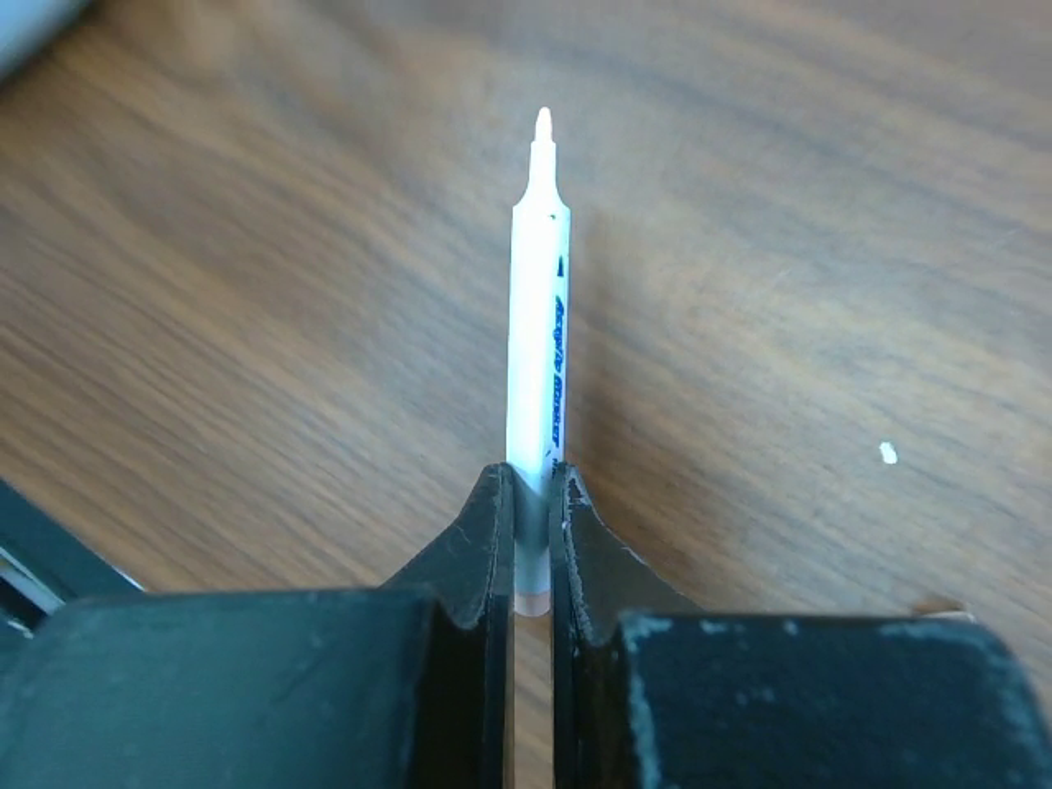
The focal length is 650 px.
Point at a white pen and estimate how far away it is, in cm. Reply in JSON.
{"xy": [538, 299], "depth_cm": 13.8}
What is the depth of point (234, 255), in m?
0.198
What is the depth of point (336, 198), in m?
0.190
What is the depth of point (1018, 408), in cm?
15.5
